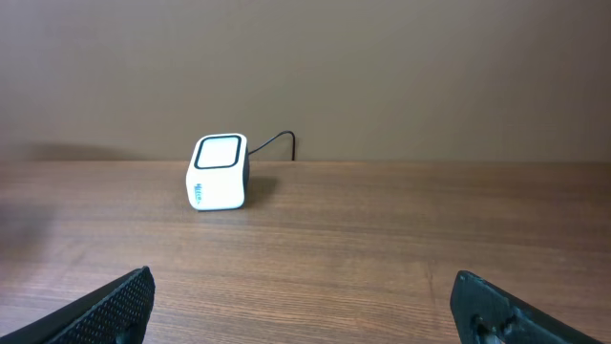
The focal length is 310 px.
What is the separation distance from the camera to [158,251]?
1.342ft

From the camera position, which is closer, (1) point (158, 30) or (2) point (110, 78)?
(1) point (158, 30)

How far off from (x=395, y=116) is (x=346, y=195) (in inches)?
7.36

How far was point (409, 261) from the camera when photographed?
363mm

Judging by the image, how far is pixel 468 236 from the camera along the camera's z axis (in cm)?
39.6

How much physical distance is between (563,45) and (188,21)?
62.6 cm

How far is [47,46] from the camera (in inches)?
24.70

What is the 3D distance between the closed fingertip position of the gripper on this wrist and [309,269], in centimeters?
27.8

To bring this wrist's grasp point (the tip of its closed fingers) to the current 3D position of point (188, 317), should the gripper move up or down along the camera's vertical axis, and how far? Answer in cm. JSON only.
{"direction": "down", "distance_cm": 11.3}

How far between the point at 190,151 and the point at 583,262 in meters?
0.68

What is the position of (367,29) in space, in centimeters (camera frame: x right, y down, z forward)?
(10.8, -23.7, 51.6)

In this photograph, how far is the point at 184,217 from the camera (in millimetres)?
483

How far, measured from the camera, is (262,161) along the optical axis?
2.187 ft

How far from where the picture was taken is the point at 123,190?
58.2 cm

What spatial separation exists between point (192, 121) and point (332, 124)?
295 millimetres

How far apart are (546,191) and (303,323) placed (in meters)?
0.44

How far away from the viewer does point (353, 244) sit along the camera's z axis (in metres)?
0.40

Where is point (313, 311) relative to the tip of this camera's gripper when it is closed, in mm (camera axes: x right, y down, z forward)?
(11, 106, 213)

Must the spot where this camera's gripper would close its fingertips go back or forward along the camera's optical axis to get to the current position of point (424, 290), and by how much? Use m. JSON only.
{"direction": "forward", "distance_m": 0.229}

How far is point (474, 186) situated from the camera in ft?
1.66

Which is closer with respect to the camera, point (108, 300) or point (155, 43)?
point (108, 300)

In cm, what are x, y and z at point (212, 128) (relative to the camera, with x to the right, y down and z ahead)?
(-19.0, -8.9, 65.2)

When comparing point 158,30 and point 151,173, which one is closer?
point 158,30

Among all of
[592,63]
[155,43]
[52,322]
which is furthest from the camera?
[155,43]

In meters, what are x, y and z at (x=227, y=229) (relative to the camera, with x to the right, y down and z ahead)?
(-0.108, 0.084, 0.446)

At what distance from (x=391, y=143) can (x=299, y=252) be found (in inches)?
12.53

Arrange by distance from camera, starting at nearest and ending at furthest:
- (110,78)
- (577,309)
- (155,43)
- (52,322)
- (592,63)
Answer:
(52,322) → (577,309) → (592,63) → (155,43) → (110,78)
